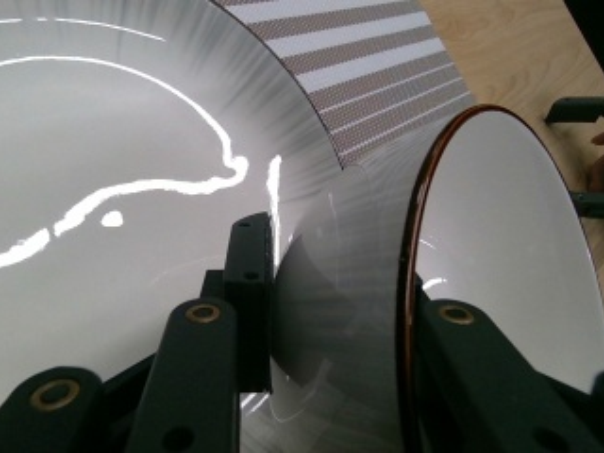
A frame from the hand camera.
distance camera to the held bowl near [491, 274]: 6.9in
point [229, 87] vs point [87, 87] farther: point [229, 87]
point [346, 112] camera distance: 9.1in
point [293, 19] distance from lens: 9.0in
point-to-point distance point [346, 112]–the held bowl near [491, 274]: 4.5in
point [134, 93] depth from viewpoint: 6.0in
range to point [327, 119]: 8.7in
